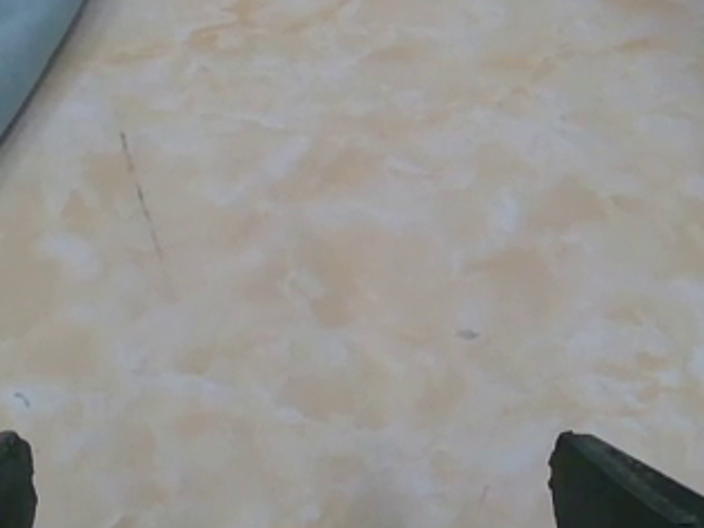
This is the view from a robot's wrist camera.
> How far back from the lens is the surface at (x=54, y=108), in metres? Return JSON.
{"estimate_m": 0.339}
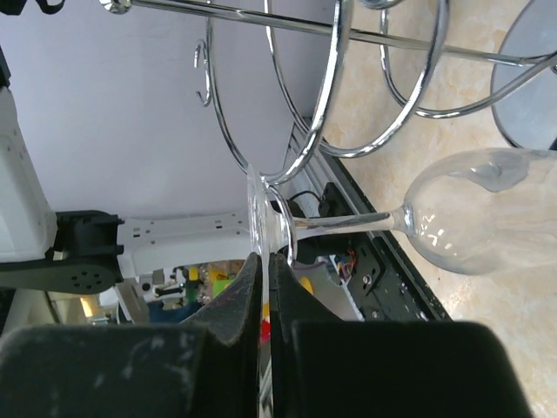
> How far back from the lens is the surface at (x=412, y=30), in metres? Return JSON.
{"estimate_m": 0.399}
